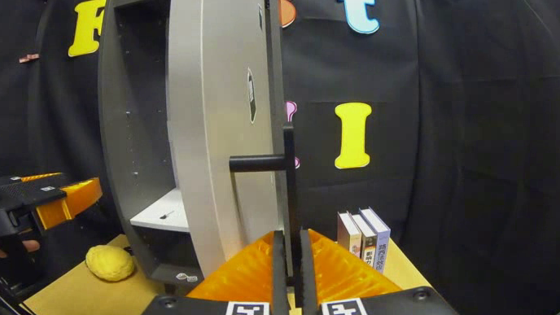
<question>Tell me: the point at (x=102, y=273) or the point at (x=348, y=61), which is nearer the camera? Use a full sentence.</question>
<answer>Depth-wise, of the point at (x=102, y=273) and the point at (x=348, y=61), the nearer is the point at (x=102, y=273).</answer>
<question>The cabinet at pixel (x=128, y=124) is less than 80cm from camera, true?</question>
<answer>yes</answer>
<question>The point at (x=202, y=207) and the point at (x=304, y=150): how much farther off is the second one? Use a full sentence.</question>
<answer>The point at (x=304, y=150) is farther from the camera than the point at (x=202, y=207) by 77.8cm.</answer>
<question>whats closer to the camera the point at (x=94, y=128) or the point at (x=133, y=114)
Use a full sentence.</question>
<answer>Comparing the point at (x=94, y=128) and the point at (x=133, y=114), the smaller distance from the camera belongs to the point at (x=133, y=114).</answer>
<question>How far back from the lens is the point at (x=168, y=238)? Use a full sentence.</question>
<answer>In camera coordinates, the point at (x=168, y=238) has a depth of 45.7cm.</answer>
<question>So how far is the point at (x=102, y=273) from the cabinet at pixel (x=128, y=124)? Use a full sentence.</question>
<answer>The segment joining the point at (x=102, y=273) and the cabinet at pixel (x=128, y=124) has a length of 38.9cm.</answer>
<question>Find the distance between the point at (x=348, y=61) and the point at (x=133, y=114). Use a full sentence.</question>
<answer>A string stretched from the point at (x=348, y=61) to the point at (x=133, y=114) would measure 71.8cm.</answer>
